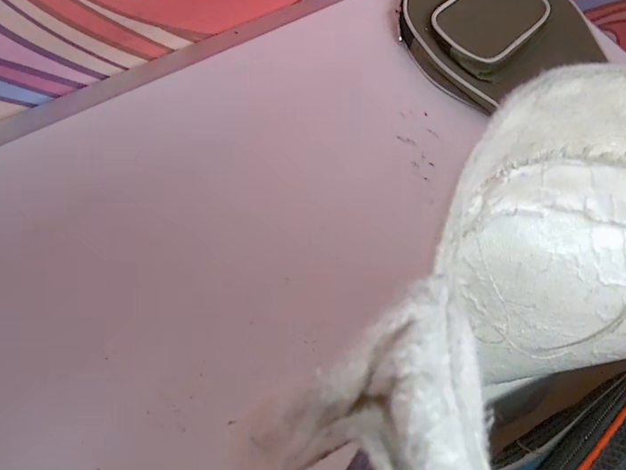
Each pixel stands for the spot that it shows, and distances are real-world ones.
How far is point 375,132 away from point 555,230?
1.277ft

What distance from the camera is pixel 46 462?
0.374 metres

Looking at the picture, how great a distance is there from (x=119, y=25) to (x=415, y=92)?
0.238 meters

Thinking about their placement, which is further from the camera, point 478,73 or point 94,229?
point 478,73

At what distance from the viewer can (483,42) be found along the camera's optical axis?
1.882 feet

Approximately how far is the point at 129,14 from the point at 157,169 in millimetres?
126

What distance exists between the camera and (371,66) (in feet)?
1.893

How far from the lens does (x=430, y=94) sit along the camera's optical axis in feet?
1.847

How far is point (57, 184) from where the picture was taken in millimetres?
479

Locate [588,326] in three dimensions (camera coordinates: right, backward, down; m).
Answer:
(0.081, -0.162, 0.025)

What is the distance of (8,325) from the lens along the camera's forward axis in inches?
16.54

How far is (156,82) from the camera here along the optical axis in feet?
1.775

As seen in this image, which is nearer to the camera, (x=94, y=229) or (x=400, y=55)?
(x=94, y=229)

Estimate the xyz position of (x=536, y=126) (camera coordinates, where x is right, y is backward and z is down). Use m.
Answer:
(0.058, -0.150, -0.027)

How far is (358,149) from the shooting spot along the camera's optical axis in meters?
0.519

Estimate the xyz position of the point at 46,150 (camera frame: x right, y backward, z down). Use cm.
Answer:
(-17.4, -49.5, -5.1)

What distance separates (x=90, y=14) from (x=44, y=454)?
0.301m

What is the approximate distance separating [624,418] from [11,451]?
329 mm

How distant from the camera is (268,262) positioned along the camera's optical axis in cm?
45.4
